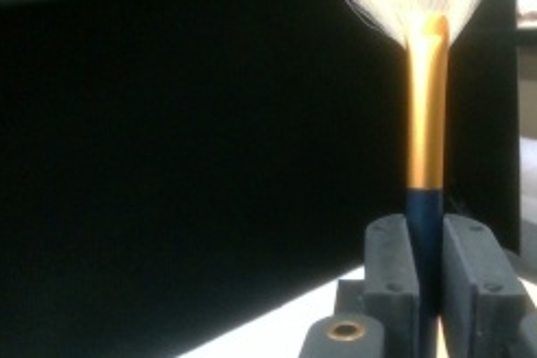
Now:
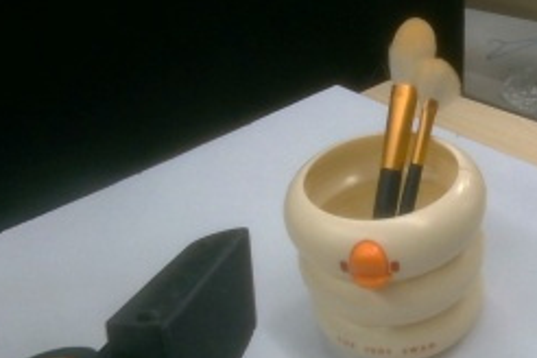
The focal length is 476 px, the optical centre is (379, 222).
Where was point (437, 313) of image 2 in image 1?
out of view
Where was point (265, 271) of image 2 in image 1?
out of view
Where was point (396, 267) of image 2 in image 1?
out of view
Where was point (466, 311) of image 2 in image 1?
out of view
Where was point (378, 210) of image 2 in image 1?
out of view
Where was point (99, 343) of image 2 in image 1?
out of view
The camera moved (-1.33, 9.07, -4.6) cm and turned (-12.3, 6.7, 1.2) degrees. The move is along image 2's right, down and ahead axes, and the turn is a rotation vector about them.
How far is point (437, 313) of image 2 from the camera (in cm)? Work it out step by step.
In image 1: out of view, so can't triangulate
Estimated depth ≈ 23.8 cm
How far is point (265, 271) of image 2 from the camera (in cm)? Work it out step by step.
In image 1: out of view, so can't triangulate
Estimated depth ≈ 33.3 cm
